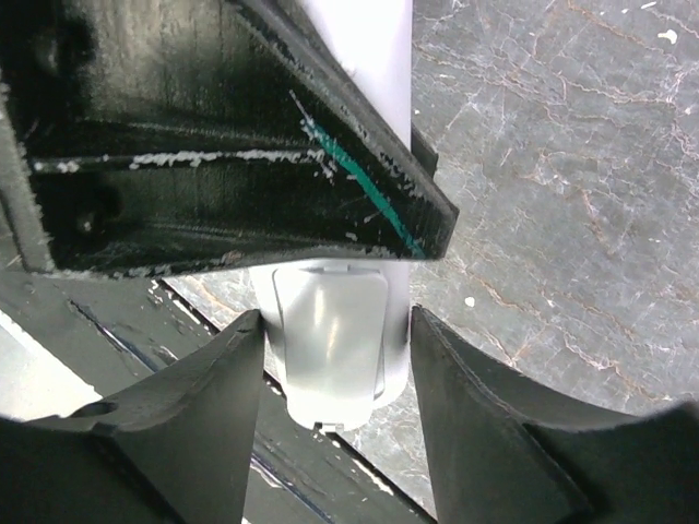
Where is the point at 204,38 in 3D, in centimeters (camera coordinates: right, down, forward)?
(-2.3, -3.6, 7.5)

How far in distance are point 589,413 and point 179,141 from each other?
0.260ft

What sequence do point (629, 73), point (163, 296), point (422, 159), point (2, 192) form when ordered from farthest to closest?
point (163, 296), point (629, 73), point (422, 159), point (2, 192)

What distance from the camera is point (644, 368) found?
335 millimetres

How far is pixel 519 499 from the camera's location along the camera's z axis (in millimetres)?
62

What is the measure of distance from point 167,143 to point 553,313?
313 millimetres

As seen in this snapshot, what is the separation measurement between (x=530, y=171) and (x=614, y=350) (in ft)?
0.466

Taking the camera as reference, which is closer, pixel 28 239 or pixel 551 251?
pixel 28 239

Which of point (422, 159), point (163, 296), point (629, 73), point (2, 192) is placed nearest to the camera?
point (2, 192)

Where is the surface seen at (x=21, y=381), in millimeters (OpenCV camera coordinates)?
(-282, 103, 398)

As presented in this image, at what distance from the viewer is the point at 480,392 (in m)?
0.081

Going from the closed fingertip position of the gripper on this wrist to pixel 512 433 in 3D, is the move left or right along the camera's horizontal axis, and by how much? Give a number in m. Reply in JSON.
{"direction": "right", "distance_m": 0.025}

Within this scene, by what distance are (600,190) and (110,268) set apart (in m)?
0.311

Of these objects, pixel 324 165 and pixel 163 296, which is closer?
pixel 324 165

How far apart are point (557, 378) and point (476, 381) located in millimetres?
295

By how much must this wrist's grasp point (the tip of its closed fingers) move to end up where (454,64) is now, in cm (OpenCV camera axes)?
(7.2, -14.4, 15.4)

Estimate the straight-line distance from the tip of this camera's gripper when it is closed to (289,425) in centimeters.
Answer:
26.0

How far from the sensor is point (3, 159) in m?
0.069

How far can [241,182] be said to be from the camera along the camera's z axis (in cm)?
9.1

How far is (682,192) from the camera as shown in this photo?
305 mm

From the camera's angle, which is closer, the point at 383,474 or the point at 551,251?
the point at 551,251

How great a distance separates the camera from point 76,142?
77 millimetres

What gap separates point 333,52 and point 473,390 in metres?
0.065

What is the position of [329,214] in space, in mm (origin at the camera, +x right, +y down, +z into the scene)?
(-4, -10, 97)

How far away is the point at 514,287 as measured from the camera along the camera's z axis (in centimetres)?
33.2

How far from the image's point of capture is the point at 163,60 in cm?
7.7

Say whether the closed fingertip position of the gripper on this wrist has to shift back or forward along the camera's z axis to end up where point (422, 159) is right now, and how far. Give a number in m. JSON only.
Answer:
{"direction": "back", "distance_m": 0.025}
